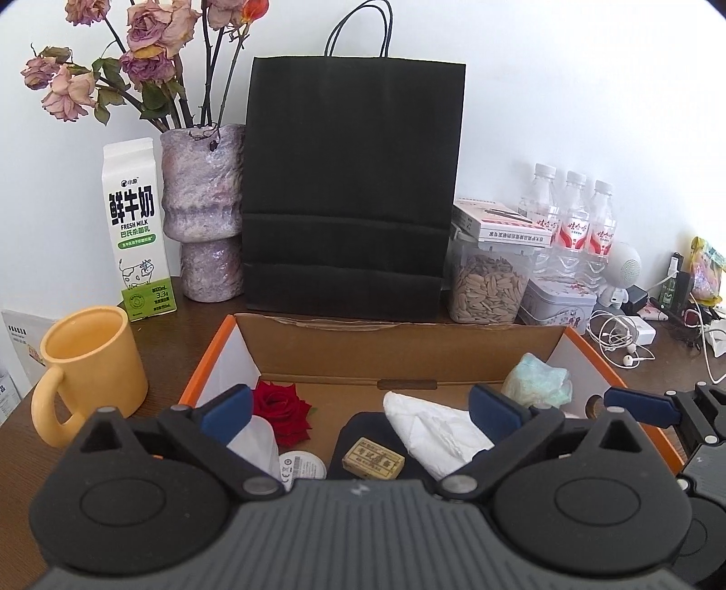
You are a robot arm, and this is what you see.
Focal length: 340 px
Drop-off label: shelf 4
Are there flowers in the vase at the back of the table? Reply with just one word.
Yes
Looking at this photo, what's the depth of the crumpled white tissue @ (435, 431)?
19.9 centimetres
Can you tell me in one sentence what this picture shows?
A robot gripper reaches toward an open cardboard box of small items on a dark table, with a yellow mug, a milk carton, a vase of dried flowers, a black paper bag and water bottles around it.
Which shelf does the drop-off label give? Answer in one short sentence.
The label gives shelf 4.
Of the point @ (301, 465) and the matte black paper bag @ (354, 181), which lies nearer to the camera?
the point @ (301, 465)
